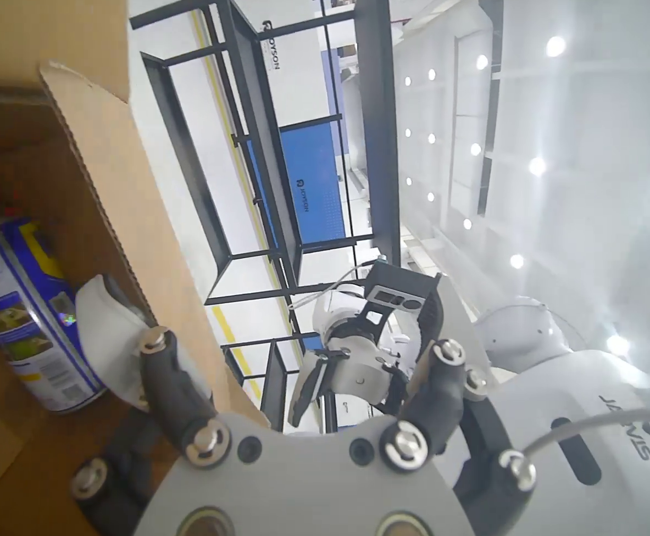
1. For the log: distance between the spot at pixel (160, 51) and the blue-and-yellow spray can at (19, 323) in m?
Roughly 2.17 m.
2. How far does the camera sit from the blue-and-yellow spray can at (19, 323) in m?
Roughly 0.15 m.
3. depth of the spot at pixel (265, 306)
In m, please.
Roughly 3.08 m.
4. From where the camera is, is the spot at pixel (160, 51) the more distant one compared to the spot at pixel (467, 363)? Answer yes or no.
Yes.
